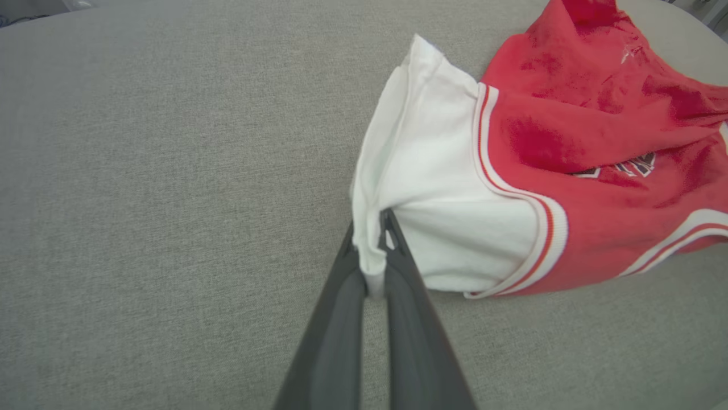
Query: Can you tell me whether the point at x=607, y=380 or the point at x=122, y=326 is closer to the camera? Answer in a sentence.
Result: The point at x=122, y=326 is the nearer one.
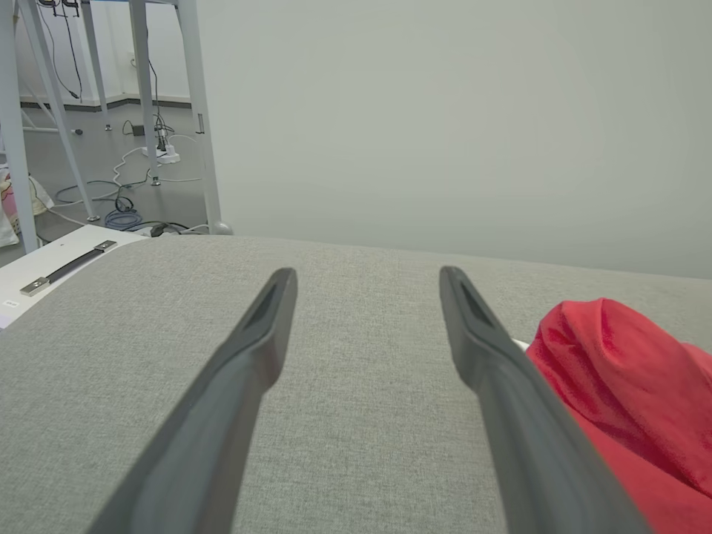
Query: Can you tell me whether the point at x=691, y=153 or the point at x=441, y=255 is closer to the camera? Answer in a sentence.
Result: The point at x=441, y=255 is the nearer one.
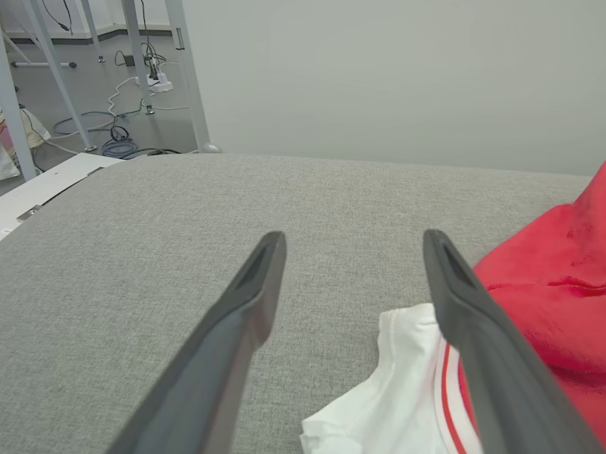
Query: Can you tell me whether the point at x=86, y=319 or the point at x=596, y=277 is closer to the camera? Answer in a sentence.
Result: The point at x=596, y=277 is the nearer one.
